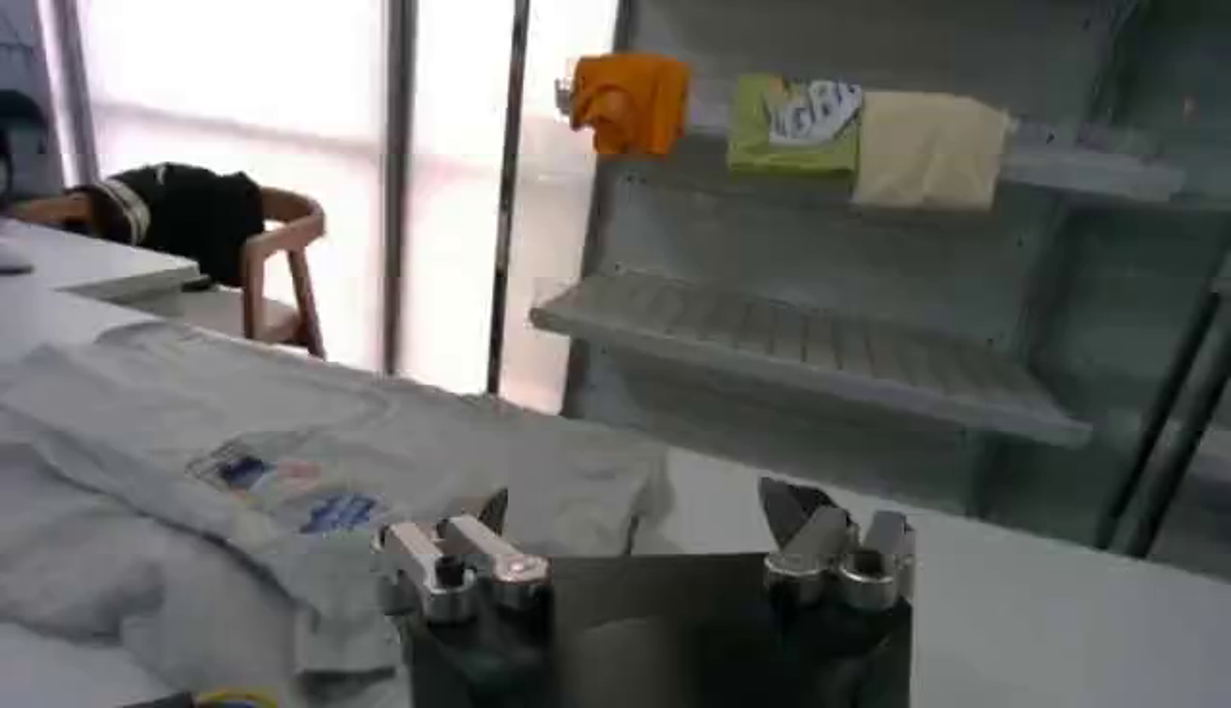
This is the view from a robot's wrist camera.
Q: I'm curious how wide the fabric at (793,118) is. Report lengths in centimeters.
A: Somewhere near 13.0 centimeters.
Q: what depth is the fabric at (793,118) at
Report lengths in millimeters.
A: Around 932 millimeters.
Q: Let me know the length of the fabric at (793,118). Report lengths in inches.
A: That's around 7.2 inches.
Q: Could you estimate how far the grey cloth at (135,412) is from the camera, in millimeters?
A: Approximately 487 millimeters.
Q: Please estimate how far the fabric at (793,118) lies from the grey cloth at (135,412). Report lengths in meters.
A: I'd say 0.866 meters.
